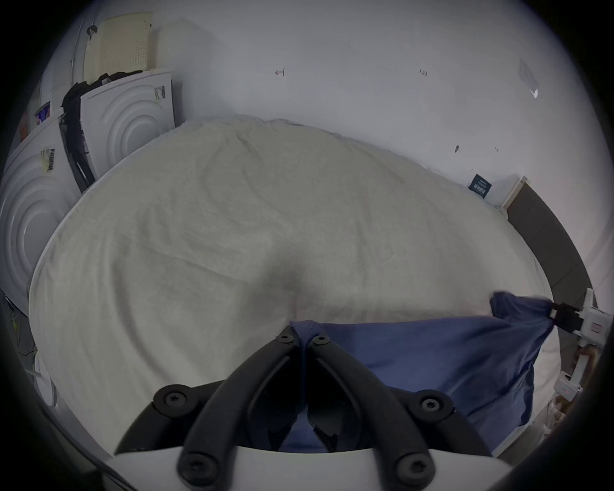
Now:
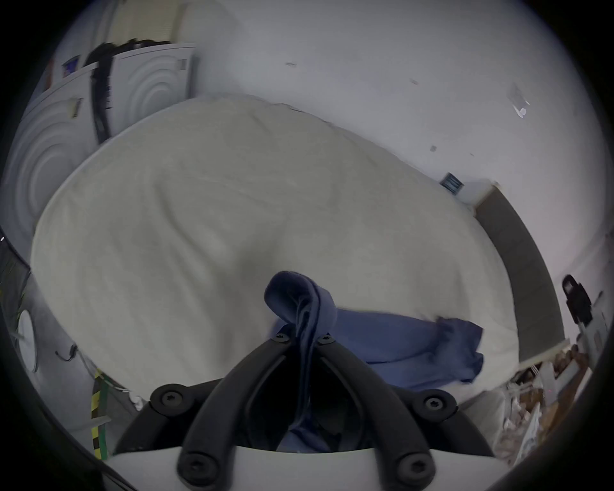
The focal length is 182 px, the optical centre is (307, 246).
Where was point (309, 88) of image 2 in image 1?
[307, 96]
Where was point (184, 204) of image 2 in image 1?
[143, 299]
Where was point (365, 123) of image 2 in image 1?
[377, 129]
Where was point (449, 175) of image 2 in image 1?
[477, 176]
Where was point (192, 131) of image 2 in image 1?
[164, 173]
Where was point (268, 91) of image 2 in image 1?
[261, 108]
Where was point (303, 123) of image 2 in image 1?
[305, 139]
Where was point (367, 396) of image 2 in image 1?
on the gripper
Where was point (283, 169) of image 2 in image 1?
[278, 217]
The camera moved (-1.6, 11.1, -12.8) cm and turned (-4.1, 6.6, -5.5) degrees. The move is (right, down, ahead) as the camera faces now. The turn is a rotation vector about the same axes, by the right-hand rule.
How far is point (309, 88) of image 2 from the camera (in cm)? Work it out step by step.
In image 1: (307, 96)
Lens distortion: too large to triangulate
Estimated depth ≈ 75.2 cm
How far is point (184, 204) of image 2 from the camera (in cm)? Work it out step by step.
In image 1: (143, 299)
Lens distortion: too large to triangulate
Estimated depth ≈ 27.1 cm
